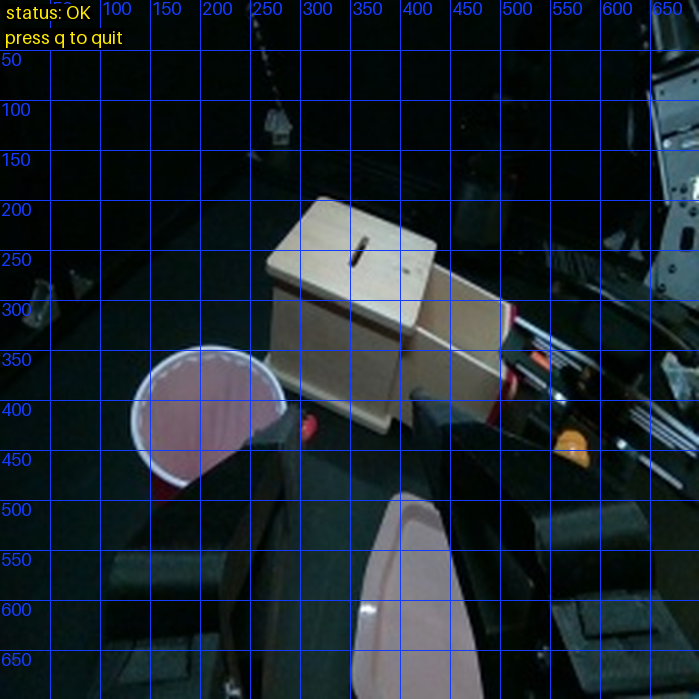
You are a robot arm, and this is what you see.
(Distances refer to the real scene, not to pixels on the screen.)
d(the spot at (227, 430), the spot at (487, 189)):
514 mm
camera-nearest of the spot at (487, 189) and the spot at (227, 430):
the spot at (227, 430)
